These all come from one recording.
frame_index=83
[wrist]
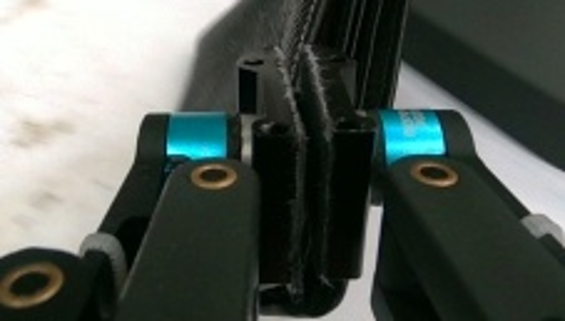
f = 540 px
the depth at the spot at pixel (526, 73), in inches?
8.8
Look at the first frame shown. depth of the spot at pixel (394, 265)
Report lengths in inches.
3.3
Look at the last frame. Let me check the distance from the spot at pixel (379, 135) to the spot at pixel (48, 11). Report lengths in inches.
7.9
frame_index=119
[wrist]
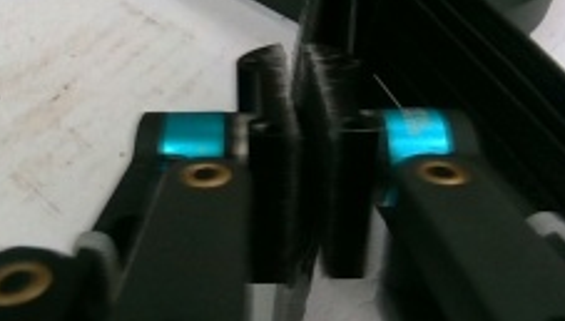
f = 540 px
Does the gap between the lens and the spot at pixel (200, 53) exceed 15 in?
No
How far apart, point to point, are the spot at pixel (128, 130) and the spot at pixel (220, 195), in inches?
6.5
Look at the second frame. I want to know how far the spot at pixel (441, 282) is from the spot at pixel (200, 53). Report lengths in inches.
8.1
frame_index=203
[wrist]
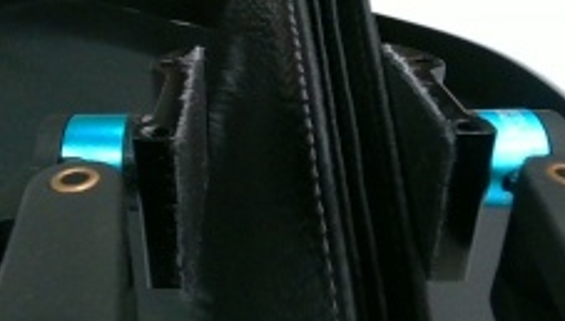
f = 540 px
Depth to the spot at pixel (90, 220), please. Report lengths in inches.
2.6
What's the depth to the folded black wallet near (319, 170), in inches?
3.4
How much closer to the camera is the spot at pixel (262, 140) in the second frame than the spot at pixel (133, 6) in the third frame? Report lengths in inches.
5.3
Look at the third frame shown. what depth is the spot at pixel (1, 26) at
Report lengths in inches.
9.3
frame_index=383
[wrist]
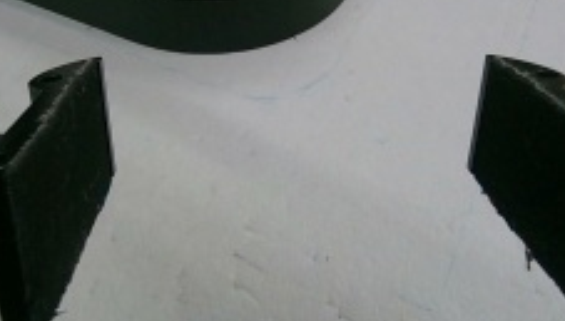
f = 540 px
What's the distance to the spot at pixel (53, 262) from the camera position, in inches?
3.3
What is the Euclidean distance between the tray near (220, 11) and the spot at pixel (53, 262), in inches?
6.2
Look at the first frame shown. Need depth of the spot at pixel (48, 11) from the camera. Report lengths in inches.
9.3
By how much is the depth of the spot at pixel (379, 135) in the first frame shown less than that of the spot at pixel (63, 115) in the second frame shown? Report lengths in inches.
5.4
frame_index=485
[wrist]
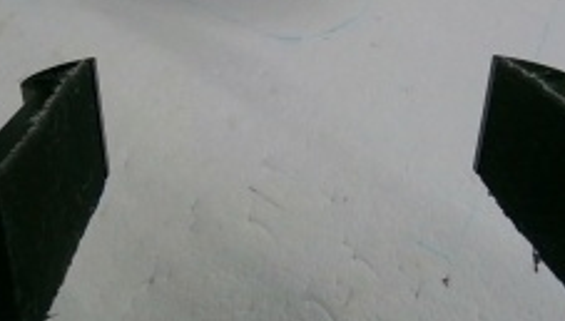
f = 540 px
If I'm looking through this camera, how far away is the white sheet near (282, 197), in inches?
6.9
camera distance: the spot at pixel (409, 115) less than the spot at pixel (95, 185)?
No
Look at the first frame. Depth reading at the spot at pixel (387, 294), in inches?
3.4
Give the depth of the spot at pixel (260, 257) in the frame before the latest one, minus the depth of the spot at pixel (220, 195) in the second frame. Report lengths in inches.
4.4
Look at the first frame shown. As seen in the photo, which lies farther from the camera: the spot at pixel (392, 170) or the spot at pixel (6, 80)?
spot at pixel (6, 80)
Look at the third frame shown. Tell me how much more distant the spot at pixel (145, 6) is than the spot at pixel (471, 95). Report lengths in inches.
1.4
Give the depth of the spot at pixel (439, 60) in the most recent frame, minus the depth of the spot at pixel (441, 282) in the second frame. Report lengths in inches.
5.9
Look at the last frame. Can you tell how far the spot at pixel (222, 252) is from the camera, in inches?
6.5
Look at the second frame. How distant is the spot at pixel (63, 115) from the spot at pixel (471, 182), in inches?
7.7
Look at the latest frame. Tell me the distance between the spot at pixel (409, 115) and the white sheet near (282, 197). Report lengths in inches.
2.3
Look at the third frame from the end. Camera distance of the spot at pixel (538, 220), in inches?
2.9
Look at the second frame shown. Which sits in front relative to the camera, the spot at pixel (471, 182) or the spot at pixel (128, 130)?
spot at pixel (471, 182)
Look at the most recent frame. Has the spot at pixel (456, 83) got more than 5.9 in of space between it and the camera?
Yes
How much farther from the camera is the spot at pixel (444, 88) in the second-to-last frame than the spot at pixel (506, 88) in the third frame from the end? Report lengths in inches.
2.1
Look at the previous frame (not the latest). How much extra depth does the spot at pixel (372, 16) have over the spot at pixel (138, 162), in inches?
2.2
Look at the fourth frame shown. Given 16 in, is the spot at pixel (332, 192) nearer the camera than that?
Yes
